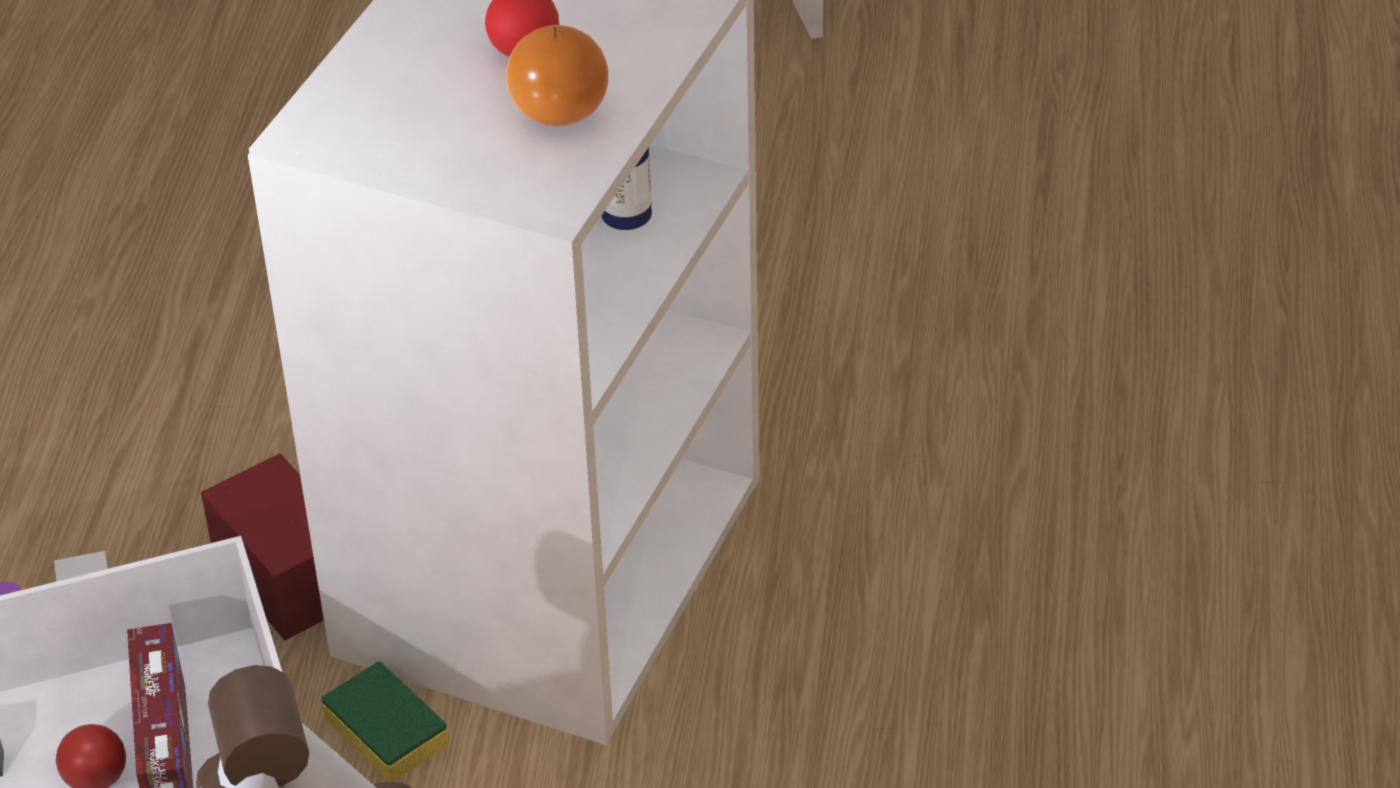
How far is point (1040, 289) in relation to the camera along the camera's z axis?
10.243 feet

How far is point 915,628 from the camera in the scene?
2786 mm

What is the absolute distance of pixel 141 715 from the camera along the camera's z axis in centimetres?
261.2

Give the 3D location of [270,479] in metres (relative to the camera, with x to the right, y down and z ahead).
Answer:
(-0.405, 0.081, 2.820)

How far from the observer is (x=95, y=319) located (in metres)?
3.121

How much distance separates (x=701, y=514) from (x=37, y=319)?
29.96 inches

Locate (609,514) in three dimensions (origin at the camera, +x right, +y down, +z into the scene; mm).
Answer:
(-79, 105, 2610)

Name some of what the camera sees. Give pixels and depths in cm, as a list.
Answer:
- sponge (385, 721): 268.0 cm

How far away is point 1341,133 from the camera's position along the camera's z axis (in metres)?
3.296

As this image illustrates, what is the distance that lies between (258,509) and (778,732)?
1.739 ft

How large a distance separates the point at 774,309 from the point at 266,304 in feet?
1.746

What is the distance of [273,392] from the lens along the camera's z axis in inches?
119.51

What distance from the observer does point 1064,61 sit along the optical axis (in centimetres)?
340.0

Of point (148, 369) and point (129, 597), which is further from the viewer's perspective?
point (148, 369)

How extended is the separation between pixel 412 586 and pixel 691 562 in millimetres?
305

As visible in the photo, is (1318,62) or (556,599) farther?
(1318,62)

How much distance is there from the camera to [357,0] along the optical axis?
3514 mm

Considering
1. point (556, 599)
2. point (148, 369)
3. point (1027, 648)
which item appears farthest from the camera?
point (148, 369)
